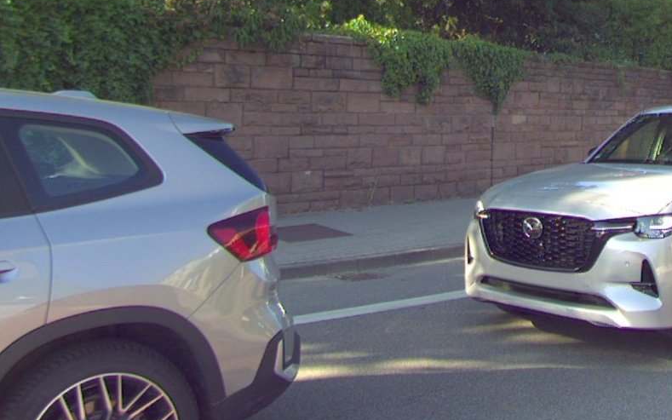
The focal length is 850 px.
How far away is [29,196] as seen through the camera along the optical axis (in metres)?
3.25

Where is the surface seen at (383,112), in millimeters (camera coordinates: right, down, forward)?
(727, -1376, 12576)

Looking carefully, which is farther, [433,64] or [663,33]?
[663,33]

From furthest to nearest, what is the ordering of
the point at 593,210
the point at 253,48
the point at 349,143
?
1. the point at 349,143
2. the point at 253,48
3. the point at 593,210

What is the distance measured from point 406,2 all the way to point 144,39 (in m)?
8.01

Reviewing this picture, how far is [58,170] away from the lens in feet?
11.8

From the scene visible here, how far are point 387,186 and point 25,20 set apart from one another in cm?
543

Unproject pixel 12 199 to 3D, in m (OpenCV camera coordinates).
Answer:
(-1.10, -0.04, 3.19)

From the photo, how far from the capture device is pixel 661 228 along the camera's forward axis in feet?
16.8

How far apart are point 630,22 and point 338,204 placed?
34.1 ft

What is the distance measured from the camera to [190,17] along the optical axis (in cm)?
1052

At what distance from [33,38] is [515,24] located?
11.2 metres

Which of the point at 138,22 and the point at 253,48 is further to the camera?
the point at 253,48

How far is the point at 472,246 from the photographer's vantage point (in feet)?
20.8

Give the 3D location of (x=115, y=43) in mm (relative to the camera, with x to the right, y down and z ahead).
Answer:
(-2436, -1818, 9948)

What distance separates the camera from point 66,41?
9.77m

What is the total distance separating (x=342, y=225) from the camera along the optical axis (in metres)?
10.6

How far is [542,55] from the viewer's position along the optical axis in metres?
14.9

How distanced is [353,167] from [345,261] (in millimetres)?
3603

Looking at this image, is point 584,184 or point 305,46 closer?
point 584,184

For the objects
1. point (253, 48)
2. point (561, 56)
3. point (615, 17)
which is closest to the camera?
point (253, 48)

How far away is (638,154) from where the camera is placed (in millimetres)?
6394

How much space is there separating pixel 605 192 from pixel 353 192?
285 inches
